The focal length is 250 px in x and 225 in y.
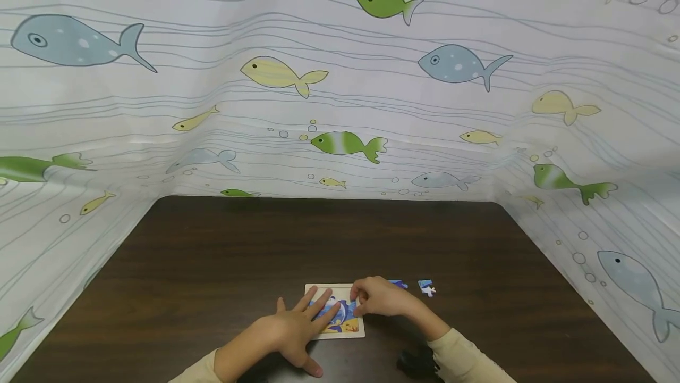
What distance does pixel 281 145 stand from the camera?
55.5 centimetres

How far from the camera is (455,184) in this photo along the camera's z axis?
2.117 feet

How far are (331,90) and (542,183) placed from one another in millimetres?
541

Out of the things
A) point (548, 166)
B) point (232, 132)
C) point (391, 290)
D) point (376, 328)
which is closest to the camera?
point (391, 290)

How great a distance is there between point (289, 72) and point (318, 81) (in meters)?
0.05

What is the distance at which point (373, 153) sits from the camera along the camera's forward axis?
0.57 meters

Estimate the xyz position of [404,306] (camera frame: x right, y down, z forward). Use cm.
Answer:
(9.3, 20.0, 38.6)

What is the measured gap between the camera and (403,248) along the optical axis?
0.59 m

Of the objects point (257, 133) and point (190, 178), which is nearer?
point (257, 133)

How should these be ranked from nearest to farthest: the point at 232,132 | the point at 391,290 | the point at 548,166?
1. the point at 391,290
2. the point at 232,132
3. the point at 548,166

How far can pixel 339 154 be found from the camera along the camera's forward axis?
0.58 metres

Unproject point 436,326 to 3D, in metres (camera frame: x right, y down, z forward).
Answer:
(0.138, 0.225, 0.369)

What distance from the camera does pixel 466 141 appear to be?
53.6 centimetres

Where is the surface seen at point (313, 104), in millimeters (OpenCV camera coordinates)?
(-62, -189, 485)

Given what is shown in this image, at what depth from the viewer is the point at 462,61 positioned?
43.5 cm

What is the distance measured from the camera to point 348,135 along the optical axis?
0.55 meters

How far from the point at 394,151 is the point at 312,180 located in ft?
0.72

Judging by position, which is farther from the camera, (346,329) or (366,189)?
(366,189)

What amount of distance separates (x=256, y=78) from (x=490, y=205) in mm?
777

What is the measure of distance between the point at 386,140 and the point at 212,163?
0.42 m

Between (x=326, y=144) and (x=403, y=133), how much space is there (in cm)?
17.2

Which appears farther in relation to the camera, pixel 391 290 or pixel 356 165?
pixel 356 165

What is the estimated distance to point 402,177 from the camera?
622 millimetres
